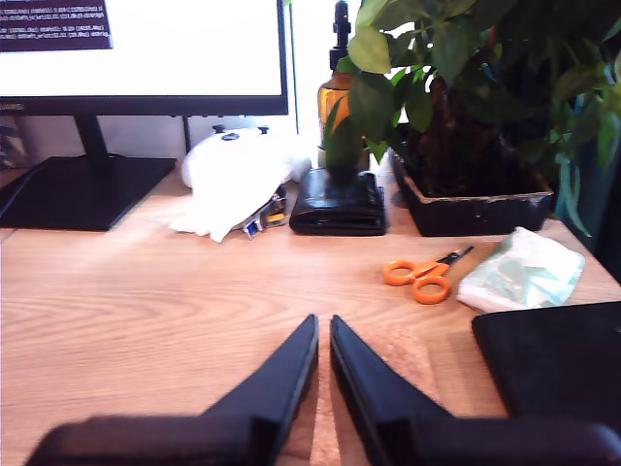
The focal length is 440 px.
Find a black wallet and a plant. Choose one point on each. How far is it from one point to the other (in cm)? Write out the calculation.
Black wallet: at (342, 204), depth ≈ 43.5 cm
Plant: at (520, 72), depth ≈ 37.9 cm
Gap in the image plane ≈ 18.4 cm
Depth gap = 43.5 - 37.9 = 5.6 cm
Distance = sqrt(gap in the image plane^2 + depth gap^2) = sqrt(18.4^2 + 5.6^2) = 19.2 cm
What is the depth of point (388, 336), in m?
0.305
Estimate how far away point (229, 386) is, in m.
0.280
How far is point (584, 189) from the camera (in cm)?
49.9
